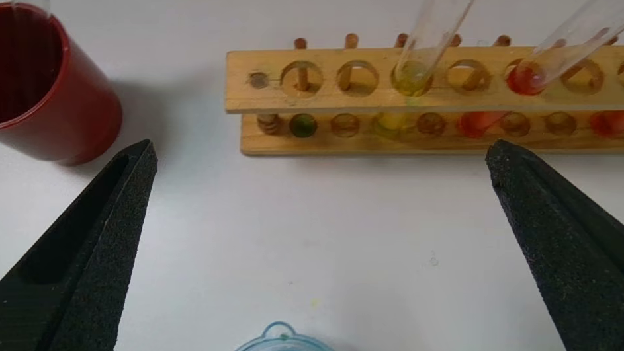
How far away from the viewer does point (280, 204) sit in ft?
1.000

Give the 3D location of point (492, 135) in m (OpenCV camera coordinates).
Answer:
(0.128, -0.029, 0.308)

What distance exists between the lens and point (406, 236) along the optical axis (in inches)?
11.77

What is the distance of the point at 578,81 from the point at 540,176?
17.2 cm

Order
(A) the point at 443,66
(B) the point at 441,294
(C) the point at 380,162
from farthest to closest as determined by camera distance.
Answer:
(C) the point at 380,162 > (B) the point at 441,294 > (A) the point at 443,66

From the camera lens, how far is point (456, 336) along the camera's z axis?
28.1 cm

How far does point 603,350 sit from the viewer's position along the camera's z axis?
8.1 centimetres

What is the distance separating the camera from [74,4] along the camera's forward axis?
350mm

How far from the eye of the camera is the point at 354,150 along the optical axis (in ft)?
0.997

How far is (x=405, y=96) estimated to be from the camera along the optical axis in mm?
231

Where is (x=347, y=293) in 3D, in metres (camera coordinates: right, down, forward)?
(0.023, 0.078, 0.288)

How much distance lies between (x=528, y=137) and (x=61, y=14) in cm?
38.3

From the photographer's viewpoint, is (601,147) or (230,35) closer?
(601,147)

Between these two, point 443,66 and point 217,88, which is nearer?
point 443,66

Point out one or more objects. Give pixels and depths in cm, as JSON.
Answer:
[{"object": "dark red cup", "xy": [18, 81], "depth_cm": 28.6}]

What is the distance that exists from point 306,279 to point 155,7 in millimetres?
255

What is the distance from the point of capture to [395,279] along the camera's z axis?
0.291 meters

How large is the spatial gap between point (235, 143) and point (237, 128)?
1.2 centimetres
